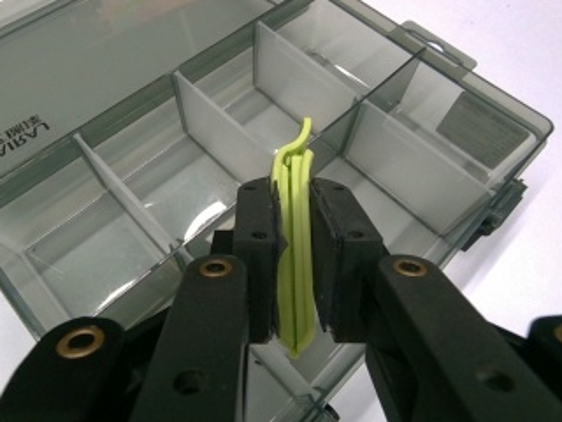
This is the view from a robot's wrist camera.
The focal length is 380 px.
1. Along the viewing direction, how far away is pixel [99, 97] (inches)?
That's 7.7 in.
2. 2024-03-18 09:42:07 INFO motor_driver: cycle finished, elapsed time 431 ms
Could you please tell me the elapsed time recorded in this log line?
The recorded elapsed time is 431 ms.
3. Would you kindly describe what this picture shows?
A black gripper holds a thin, folded yellow-green item above a clear box divided into compartments, which rests on a white surface.
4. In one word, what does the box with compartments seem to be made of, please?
Plastic
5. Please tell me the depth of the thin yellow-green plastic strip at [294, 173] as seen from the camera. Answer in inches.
3.8 in.
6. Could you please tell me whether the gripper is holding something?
Yes, it is.
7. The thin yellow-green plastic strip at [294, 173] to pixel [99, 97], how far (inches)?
~5.9 in
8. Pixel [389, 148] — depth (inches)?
Approximately 6.5 in.
